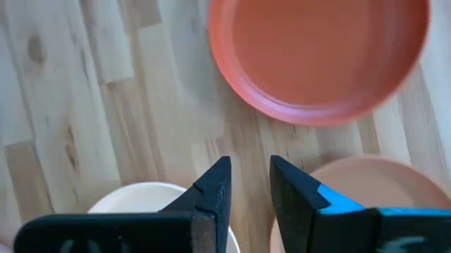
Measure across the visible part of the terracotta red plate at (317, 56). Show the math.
True size ≈ 17.8 cm
Edge pixels: (216, 62), (415, 62)
Size in pixels = 415 − 216 = 199 px
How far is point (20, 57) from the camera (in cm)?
26.4
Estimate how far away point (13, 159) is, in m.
0.269
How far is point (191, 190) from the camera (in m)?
0.070
